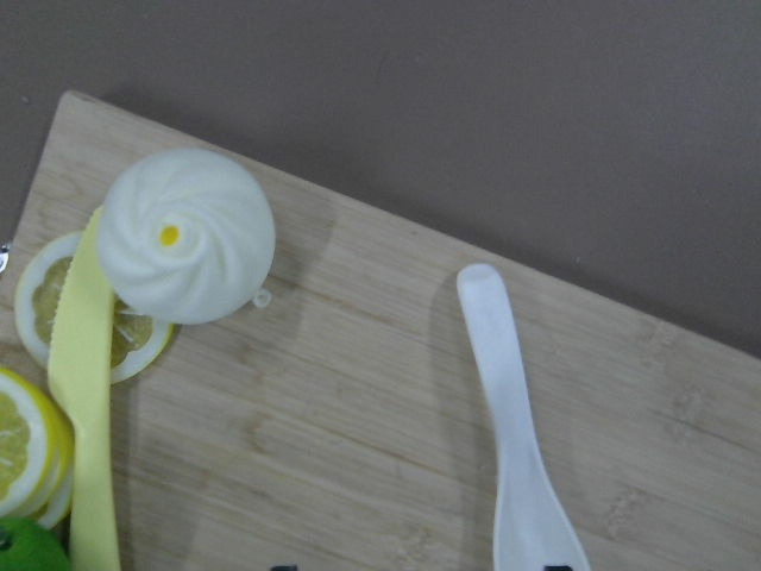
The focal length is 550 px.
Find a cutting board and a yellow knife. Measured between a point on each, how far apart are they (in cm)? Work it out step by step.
Cutting board: pixel (310, 431), depth: about 21.6 cm
Yellow knife: pixel (80, 342), depth: about 20.3 cm
Offset across the image: about 9.1 cm
Depth offset = 21.6 - 20.3 = 1.3 cm
Total distance = sqrt(offset across the image^2 + depth offset^2) = sqrt(9.1^2 + 1.3^2) = 9.2 cm
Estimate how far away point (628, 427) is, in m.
0.22
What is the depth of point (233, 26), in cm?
21.9
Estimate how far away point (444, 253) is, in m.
0.21
